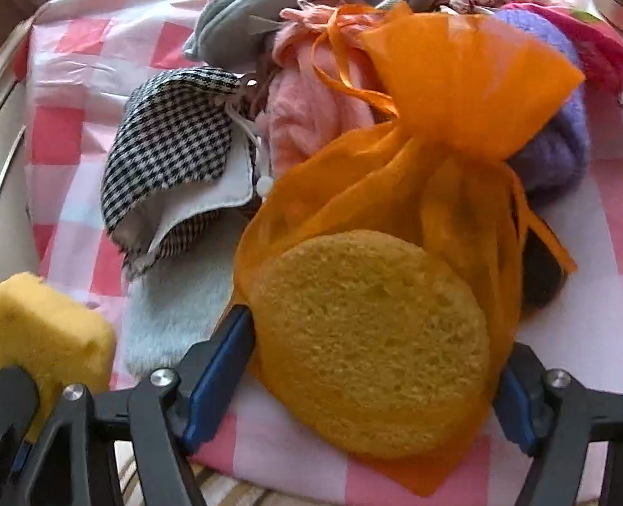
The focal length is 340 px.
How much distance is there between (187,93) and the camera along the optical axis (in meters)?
0.12

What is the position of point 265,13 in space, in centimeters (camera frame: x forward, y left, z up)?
(11.5, 2.3, 9.7)

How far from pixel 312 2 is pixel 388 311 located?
12.1cm

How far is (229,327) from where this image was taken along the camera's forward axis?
0.333 feet

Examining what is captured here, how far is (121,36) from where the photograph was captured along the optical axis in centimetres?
25.1

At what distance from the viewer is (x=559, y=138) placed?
0.07m

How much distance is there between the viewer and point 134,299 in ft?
0.49

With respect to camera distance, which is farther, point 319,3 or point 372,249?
point 319,3

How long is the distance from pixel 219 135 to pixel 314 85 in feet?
0.17

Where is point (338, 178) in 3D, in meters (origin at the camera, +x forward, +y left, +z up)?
(0.089, -0.007, 0.020)

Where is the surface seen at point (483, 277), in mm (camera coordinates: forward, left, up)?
(75, -41, -7)

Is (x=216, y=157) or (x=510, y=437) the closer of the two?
(x=510, y=437)

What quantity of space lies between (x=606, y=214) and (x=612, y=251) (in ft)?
0.05

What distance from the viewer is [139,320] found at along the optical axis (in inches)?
5.52

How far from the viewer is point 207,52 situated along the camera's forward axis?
127mm

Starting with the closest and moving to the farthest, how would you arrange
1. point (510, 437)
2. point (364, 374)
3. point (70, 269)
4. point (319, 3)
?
point (510, 437), point (364, 374), point (319, 3), point (70, 269)

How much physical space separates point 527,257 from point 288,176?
0.08 m

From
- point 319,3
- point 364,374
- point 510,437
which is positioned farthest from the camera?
point 319,3

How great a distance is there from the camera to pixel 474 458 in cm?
9.9

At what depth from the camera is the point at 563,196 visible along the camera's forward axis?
11.2 centimetres

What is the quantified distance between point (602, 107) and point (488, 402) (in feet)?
0.49

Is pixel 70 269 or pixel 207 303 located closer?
pixel 207 303

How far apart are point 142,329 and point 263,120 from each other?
103mm
